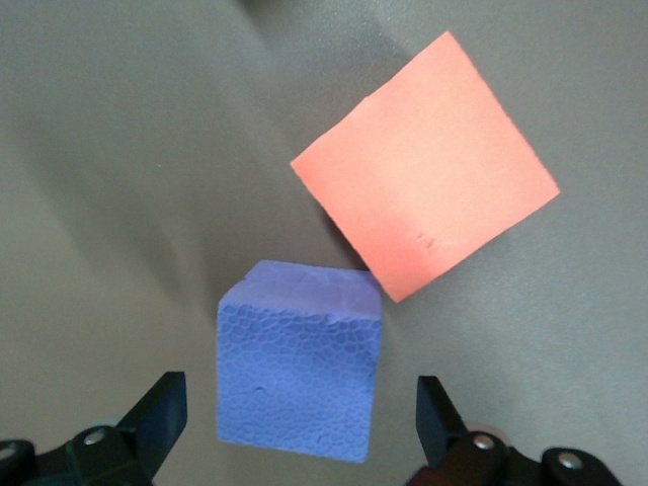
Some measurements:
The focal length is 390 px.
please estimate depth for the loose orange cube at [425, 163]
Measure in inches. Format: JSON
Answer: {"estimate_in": 4.8}
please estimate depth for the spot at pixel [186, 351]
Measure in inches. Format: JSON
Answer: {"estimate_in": 8.4}
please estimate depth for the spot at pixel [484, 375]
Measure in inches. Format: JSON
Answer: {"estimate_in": 7.7}
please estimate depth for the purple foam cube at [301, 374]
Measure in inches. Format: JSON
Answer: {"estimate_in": 5.6}
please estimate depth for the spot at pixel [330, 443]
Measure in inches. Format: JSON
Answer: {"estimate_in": 5.8}
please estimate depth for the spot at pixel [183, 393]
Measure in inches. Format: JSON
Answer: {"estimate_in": 5.9}
